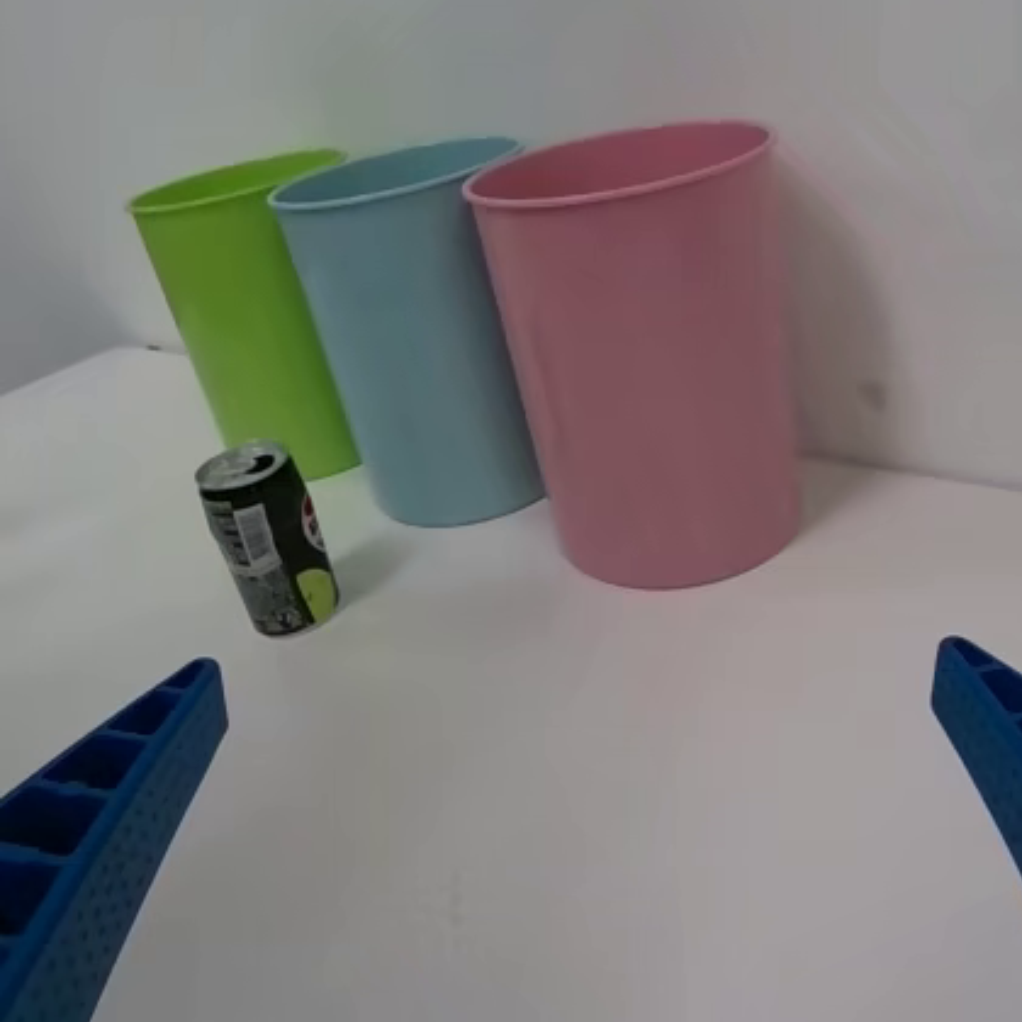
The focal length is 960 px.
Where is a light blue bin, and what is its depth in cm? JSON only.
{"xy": [417, 327], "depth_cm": 56.9}
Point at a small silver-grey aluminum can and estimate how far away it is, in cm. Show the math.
Pixel: (266, 536)
Endpoints: (234, 448), (306, 629)
Span in pixels = √((306 − 234)² + (629 − 448)²) = 195 px
True span ≈ 11.1 cm
Distance = focal length × true span / span in pixels = 960 × 11.1 / 195 = 54.6 cm
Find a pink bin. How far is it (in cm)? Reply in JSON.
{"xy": [650, 351], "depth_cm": 46.4}
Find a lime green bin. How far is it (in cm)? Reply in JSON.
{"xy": [242, 302], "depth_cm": 66.9}
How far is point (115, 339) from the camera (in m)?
1.186
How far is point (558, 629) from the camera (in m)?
0.512
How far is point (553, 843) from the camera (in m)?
0.386
